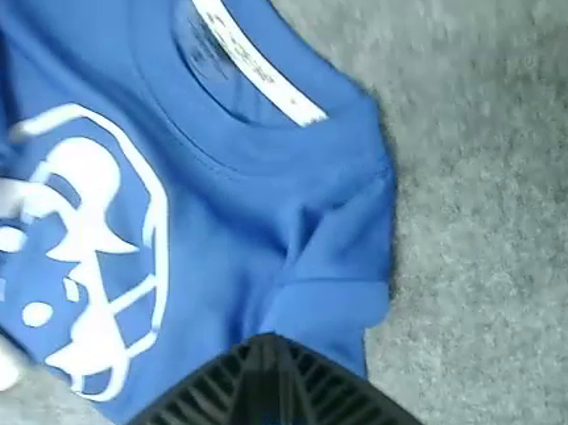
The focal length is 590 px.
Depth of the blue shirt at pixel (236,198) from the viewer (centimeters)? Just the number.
25.2

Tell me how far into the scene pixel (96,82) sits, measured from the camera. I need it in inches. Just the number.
10.4

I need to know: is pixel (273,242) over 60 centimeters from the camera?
No

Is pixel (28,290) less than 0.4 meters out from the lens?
Yes

